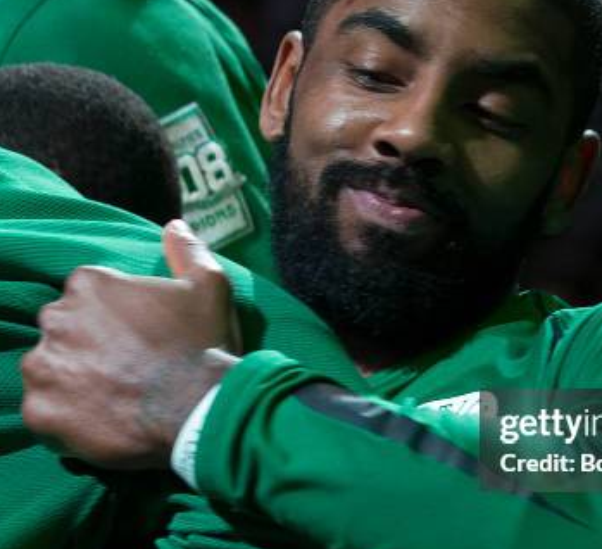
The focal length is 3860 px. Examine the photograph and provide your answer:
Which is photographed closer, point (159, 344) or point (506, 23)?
point (159, 344)

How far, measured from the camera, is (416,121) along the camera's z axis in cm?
341

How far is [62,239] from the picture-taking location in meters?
3.03

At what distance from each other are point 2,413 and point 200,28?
201cm

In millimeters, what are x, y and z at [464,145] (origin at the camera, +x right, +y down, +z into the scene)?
(146, -115, 3445)

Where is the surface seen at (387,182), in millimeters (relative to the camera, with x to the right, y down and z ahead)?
(77, -82, 3447)

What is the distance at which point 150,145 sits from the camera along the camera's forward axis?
3774 mm

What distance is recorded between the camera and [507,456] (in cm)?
292

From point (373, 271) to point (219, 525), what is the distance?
2.09 ft

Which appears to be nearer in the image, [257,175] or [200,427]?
[200,427]

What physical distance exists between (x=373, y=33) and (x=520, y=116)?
0.16 metres

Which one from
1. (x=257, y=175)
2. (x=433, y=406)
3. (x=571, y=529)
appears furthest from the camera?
(x=257, y=175)

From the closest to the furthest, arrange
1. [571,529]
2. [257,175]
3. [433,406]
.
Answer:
[571,529]
[433,406]
[257,175]

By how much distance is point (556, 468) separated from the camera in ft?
9.54

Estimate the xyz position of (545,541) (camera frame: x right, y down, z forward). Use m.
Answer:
(0.17, 0.19, 2.75)

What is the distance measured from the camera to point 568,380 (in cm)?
326

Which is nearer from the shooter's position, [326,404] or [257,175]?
[326,404]

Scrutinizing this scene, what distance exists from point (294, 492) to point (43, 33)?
1956 millimetres

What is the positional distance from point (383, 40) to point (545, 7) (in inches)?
5.9

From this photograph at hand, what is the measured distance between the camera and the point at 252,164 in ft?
16.1

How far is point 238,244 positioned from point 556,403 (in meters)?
1.54

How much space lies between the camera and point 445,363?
3.55 metres

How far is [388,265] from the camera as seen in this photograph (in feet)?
11.5
